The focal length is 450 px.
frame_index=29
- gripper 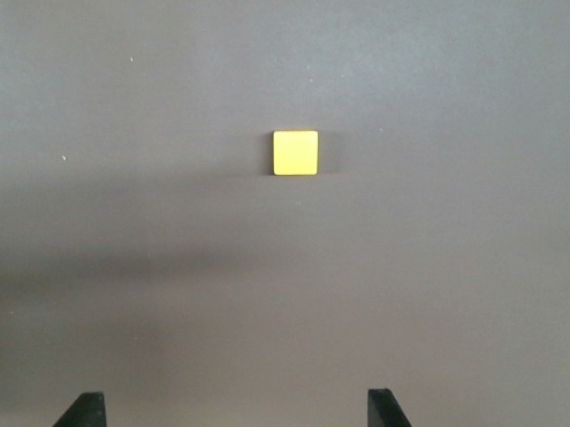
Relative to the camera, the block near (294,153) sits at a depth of 53.1 cm.
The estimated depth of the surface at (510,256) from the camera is 59.8 cm.
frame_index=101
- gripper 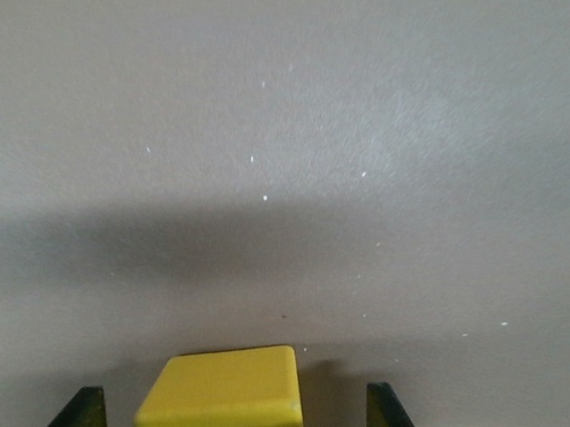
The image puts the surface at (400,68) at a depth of 17.5 cm.
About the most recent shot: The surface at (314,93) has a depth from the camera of 17.5 cm.
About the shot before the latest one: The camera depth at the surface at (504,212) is 58.4 cm.
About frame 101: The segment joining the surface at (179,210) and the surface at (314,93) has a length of 7.0 cm.
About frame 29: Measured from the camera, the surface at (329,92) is 54.7 cm away.
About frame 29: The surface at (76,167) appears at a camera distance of 56.1 cm.
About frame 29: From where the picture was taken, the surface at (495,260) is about 59.8 cm away.
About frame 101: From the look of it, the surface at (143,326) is 17.8 cm from the camera.
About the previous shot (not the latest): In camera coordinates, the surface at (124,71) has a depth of 53.7 cm.
